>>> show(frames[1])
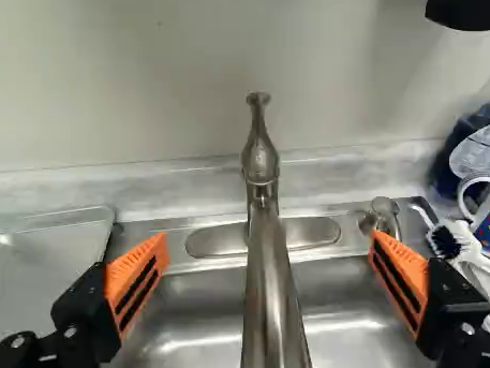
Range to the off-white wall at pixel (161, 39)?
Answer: 297 millimetres
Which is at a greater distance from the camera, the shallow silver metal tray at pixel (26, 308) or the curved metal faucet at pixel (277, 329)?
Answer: the shallow silver metal tray
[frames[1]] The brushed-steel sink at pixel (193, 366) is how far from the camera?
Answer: 499 millimetres
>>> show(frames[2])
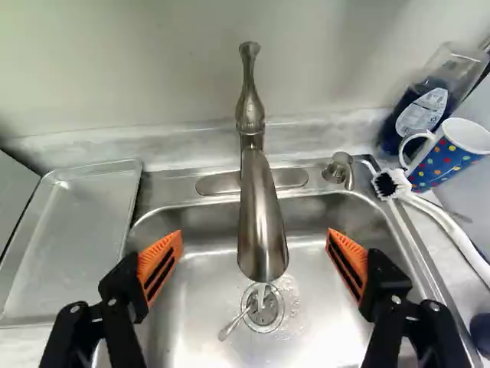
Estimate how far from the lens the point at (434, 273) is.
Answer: 319 millimetres
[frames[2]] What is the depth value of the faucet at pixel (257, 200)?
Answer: 173 millimetres
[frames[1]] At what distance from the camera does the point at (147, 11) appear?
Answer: 275 millimetres
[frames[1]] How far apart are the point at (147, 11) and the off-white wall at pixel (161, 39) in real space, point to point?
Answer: 29 millimetres
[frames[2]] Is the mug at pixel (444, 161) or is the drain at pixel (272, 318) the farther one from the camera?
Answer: the drain
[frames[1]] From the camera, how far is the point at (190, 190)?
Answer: 461 millimetres
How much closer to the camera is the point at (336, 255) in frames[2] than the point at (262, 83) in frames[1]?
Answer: 185 millimetres
